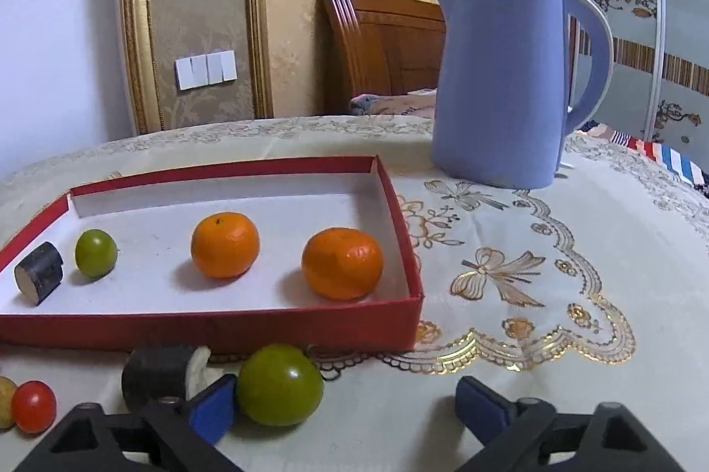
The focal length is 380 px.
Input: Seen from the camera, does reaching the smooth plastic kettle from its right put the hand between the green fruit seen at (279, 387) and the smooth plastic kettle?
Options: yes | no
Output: no
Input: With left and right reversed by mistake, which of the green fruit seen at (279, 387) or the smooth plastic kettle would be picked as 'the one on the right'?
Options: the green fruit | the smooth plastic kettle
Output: the green fruit
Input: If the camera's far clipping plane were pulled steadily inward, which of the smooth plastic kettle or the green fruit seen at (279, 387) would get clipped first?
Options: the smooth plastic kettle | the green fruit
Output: the smooth plastic kettle
